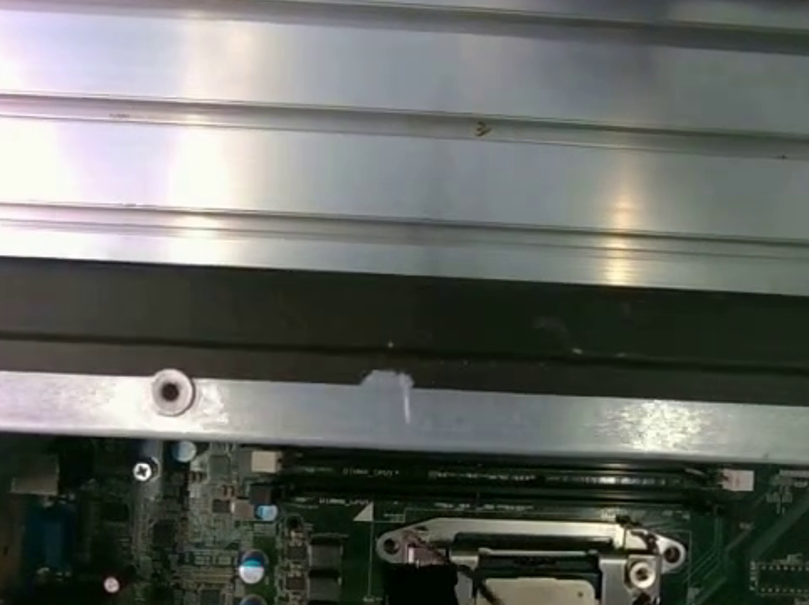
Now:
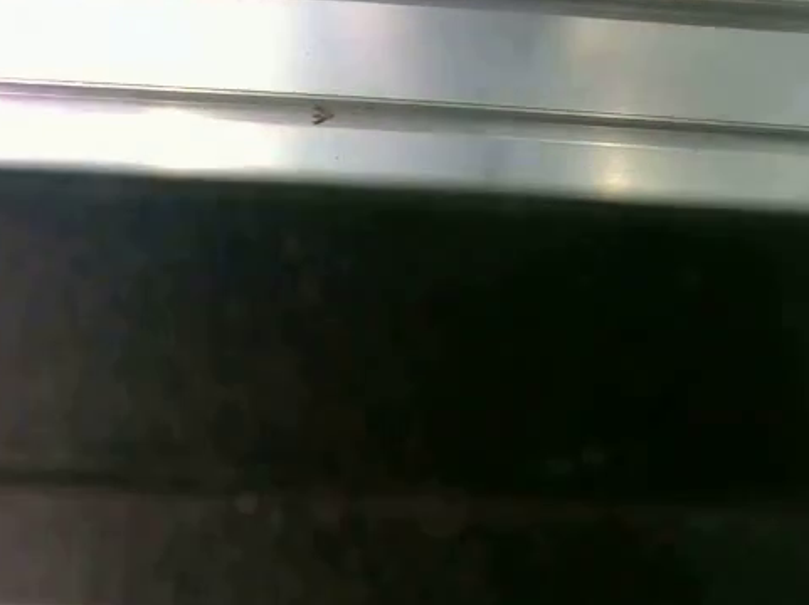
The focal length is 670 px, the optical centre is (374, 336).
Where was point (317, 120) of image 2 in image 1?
[479, 133]
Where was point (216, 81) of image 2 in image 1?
[405, 102]
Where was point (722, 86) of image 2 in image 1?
[808, 105]
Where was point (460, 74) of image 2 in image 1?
[599, 96]
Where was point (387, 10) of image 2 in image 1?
[541, 43]
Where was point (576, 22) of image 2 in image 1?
[689, 53]
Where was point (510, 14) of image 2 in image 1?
[640, 46]
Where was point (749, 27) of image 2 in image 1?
out of view
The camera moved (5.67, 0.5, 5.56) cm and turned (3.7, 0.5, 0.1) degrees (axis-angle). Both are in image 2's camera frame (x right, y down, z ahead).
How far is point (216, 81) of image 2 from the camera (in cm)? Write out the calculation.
Match in image 1: (405, 102)
Lens distortion: small
With the camera's turn undone = (405, 102) rotated by (-3.7, -0.5, -0.1) degrees = (398, 150)
Parallax in x = 398 − 216 = 182 px
Pixels from centre = 398 − 374 = 24 px
Depth = (focal length × move right − pixels from centre × move ahead) ÷ parallax = (670 × 5.67 − 24 × 5.56) ÷ 182 = (3798.9 − 133.44) ÷ 182 = 3665.46 ÷ 182 = 20.1 cm
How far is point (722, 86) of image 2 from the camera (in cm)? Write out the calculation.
Match in image 1: (808, 105)
Lens distortion: small
With the camera's turn undone = (808, 105) rotated by (-3.7, -0.5, -0.1) degrees = (791, 153)
Parallax in x = 791 − 722 = 69 px
Pixels from centre = 791 − 374 = 417 px
Depth = (focal length × move right − pixels from centre × move ahead) ÷ parallax = (670 × 5.67 − 417 × 5.56) ÷ 69 = (3798.9 − 2318.52) ÷ 69 = 1480.38 ÷ 69 = 21.5 cm
